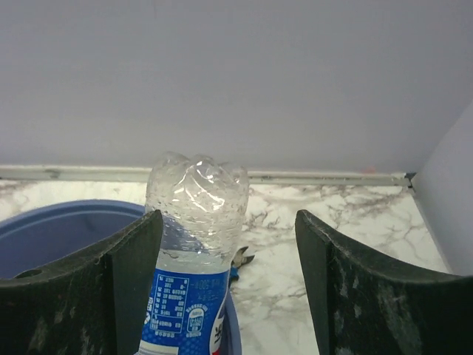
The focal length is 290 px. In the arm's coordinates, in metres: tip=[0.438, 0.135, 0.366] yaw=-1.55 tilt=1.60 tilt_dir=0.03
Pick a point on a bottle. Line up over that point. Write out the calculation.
Bottle: pixel (199, 194)
Spot straight below the gripper: (227, 246)
Error right in the picture ≈ -0.017 m
Error up in the picture ≈ 0.018 m
Picture right, in the arm's axes = (cos(yaw), sin(yaw)) = (cos(-1.55), sin(-1.55)) = (0.021, -1.000)
Picture up, in the arm's axes = (-sin(yaw), cos(yaw)) = (1.000, 0.021)
Move = error right × picture right + error up × picture up = -0.017 × (0.021, -1.000) + 0.018 × (1.000, 0.021) = (0.018, 0.017) m
New position = tip + move = (0.438, 0.135) + (0.018, 0.017) = (0.456, 0.152) m
Distance to move = √(0.018² + 0.017²) = 0.025 m
Lined up before the move (within 0.02 m)? 0.025 ≥ 0.02, so no
